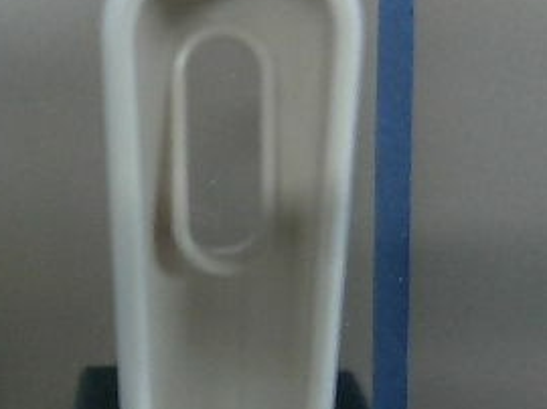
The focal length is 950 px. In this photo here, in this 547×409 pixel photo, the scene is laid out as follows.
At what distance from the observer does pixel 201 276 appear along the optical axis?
0.150 metres

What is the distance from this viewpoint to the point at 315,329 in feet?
0.476

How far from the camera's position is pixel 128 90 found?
0.416 feet

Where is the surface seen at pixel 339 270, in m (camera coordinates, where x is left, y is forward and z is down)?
(-0.010, 0.148, 0.010)

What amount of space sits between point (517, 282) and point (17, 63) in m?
0.147

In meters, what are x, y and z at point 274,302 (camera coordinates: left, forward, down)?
(0.000, 0.149, 0.015)

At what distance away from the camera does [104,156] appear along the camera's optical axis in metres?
0.245

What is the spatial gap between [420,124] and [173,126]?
0.423 feet

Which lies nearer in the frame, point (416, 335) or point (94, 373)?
point (94, 373)

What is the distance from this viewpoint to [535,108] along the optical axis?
10.44 inches

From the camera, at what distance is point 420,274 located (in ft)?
0.868

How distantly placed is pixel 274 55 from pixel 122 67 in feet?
0.112

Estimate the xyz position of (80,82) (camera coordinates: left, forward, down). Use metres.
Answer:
(0.050, 0.241, -0.032)

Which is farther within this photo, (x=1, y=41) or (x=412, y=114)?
(x=412, y=114)

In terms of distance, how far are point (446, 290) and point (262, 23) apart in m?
0.137

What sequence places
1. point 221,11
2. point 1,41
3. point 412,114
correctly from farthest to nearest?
point 412,114
point 1,41
point 221,11

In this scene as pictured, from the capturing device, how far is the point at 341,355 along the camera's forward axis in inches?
10.40

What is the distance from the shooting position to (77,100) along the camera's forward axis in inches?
9.50

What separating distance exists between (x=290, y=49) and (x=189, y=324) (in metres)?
0.047

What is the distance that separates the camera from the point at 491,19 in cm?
26.0

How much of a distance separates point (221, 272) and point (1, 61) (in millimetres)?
116

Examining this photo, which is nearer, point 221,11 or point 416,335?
point 221,11

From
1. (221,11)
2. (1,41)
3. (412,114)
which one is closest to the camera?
(221,11)
